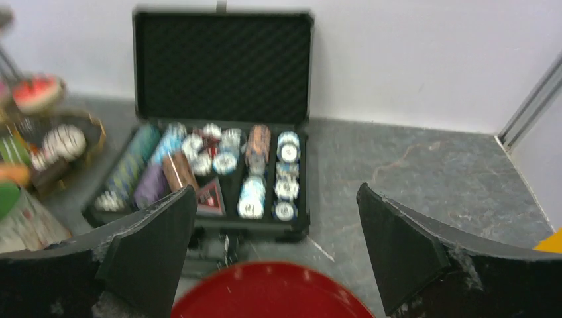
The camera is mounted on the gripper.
How far ahead of your fingertips is the black case @ column 223, row 62, counting only the way the gripper faces? Use inches. Answer in JSON. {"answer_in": 15.8}
Must the jaws be moved left so they line up with the black case @ column 223, row 62? Answer in JSON. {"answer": true}
Are the gripper fingertips closer than 9 in to the green-lined mug? Answer in JSON. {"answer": false}
Which side of the fingers is the red tray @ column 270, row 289 on, and how far over? Use inches. Answer in JSON. Count right as positive. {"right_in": -0.4}
